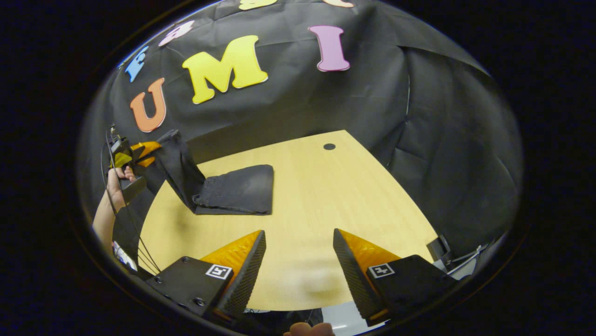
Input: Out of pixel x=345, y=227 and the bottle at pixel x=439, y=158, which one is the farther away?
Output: not in view
